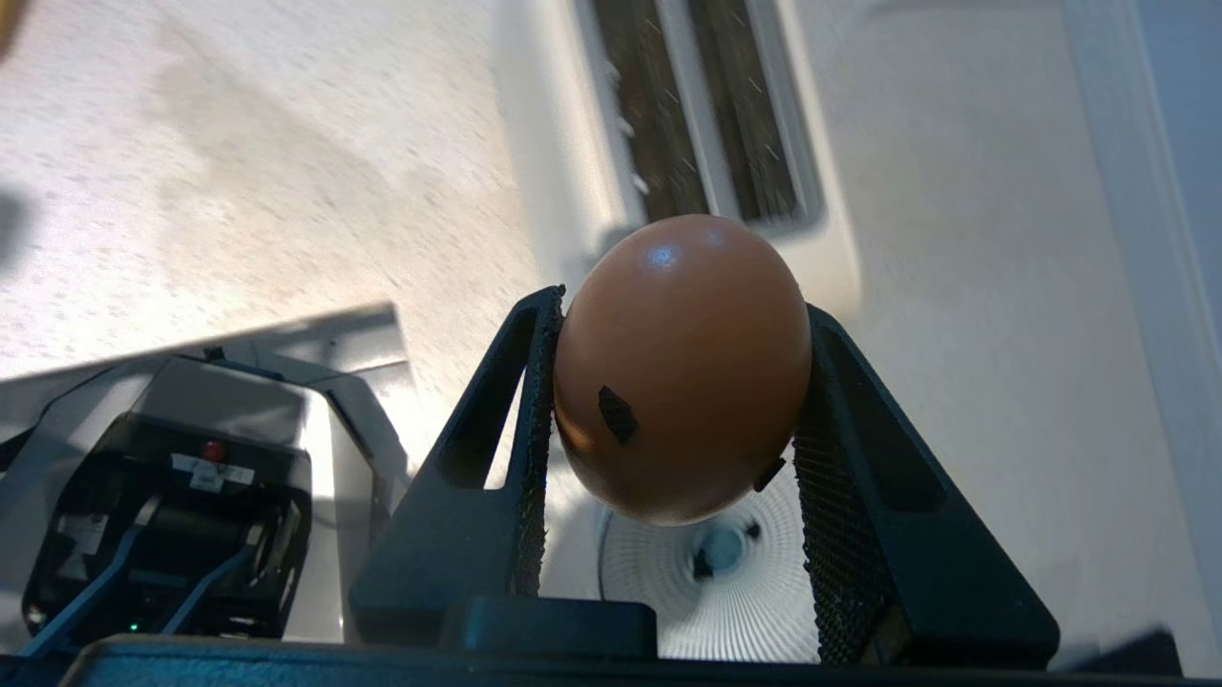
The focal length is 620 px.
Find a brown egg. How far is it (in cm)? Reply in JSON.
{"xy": [684, 332], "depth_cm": 8.8}
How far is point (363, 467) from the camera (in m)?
0.391
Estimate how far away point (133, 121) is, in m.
0.357
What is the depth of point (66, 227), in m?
0.346
